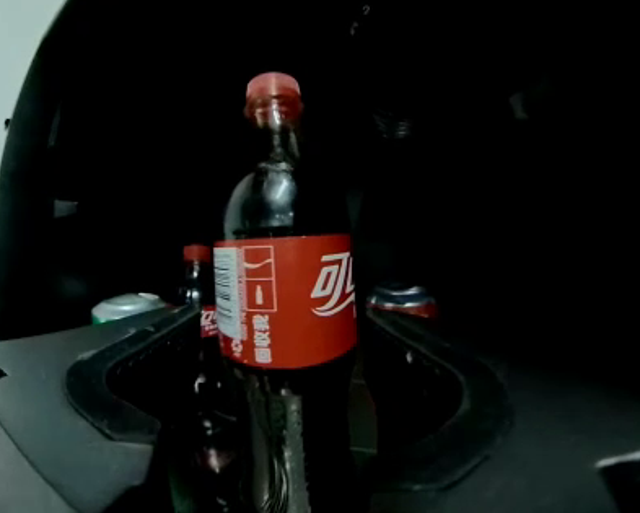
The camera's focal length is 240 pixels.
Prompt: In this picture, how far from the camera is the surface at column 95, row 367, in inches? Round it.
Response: 2 in

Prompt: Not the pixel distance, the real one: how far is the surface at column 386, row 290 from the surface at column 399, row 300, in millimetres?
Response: 15 mm

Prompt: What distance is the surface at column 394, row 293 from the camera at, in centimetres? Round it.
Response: 20 cm

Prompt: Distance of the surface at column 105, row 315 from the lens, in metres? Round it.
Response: 0.15 m

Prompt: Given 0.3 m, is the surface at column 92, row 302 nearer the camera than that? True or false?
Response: True

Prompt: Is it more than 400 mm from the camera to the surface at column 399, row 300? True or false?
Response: False

